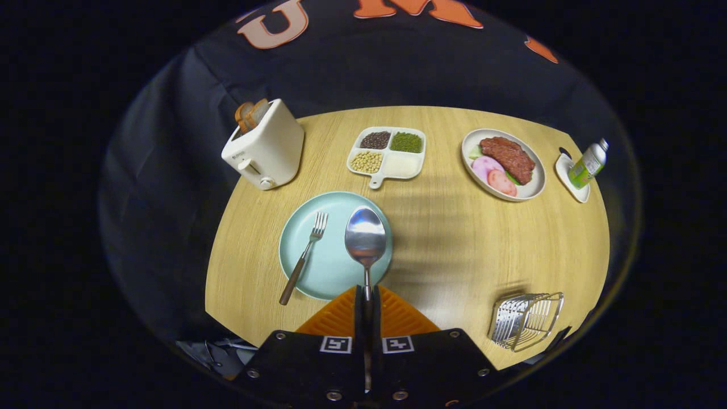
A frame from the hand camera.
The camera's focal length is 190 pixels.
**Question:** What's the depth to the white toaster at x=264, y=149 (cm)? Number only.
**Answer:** 30.4

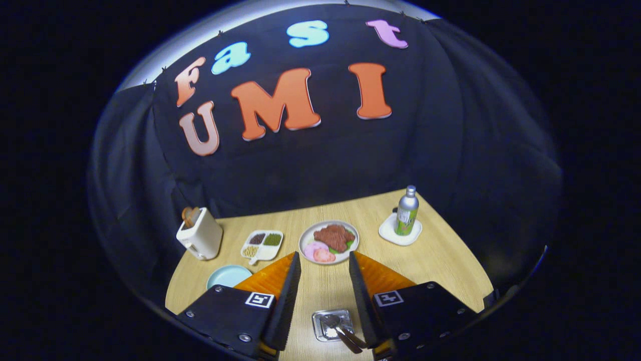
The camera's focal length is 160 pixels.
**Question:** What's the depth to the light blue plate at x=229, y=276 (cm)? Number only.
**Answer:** 40.4

